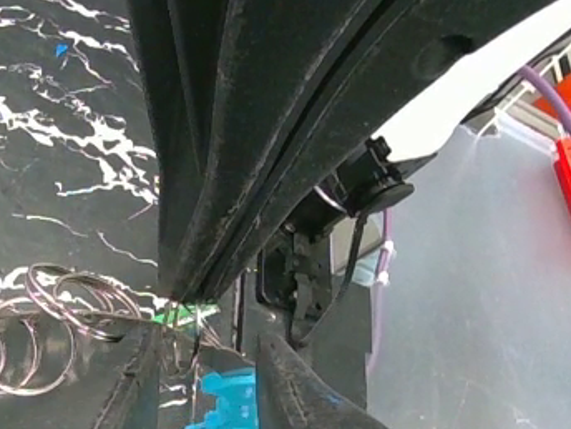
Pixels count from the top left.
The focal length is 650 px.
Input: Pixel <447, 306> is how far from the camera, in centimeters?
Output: 65 centimeters.
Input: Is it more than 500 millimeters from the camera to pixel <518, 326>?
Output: Yes.
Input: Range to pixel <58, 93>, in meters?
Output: 0.50 meters.
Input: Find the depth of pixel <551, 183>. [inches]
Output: 35 inches.
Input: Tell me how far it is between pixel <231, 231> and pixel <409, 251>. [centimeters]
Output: 54 centimeters.
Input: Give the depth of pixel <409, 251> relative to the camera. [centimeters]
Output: 65 centimeters.
